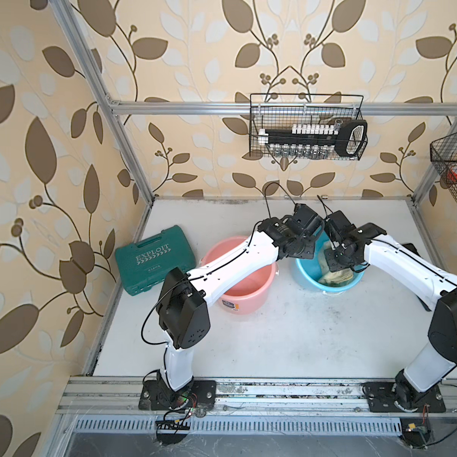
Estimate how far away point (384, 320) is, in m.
0.899
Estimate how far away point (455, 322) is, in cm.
44.5
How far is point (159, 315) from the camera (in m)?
0.528
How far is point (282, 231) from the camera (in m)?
0.578
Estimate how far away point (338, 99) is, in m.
0.925
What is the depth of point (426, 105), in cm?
93.8
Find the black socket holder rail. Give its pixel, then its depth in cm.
(317, 141), 87.1 cm
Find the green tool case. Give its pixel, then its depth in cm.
(143, 264), 96.2 cm
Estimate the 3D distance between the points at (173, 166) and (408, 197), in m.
1.032
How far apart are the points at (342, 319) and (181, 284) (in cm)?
58.7
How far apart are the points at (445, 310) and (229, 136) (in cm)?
85.3
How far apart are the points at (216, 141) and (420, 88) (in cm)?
70.9
